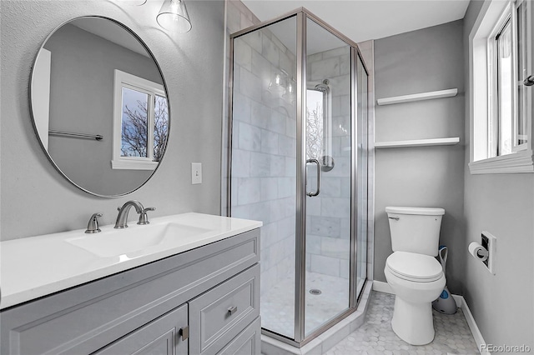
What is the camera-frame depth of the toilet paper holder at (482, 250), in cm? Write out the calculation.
Edges: (489, 232), (489, 271)
Actual size parallel to the image plane ≈ 23.8 cm
Size in pixels = 271 - 232 = 39 px
Focal length ≈ 260 px
Distance = focal length × actual size / size in pixels = 260 × 23.8 / 39 = 158.7 cm
